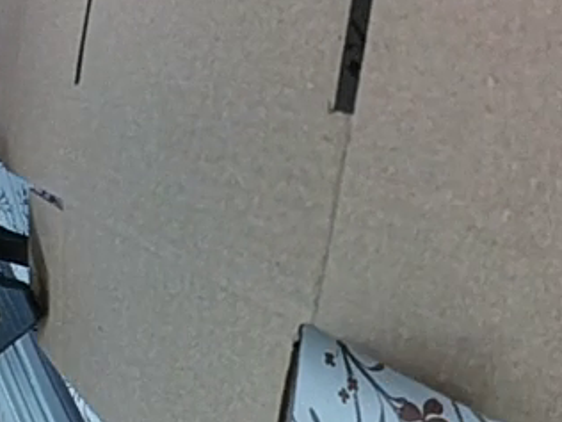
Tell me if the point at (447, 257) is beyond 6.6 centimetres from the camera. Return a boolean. True
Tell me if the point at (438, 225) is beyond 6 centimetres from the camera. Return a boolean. True
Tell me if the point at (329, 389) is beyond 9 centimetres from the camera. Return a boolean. True
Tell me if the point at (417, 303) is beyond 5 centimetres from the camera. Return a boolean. True
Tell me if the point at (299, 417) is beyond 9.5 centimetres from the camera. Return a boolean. True
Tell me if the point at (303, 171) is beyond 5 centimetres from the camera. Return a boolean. True
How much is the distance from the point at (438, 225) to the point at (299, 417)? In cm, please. Straight line: 10.4 centimetres.
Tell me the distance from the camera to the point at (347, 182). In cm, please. That's 9.9 centimetres.
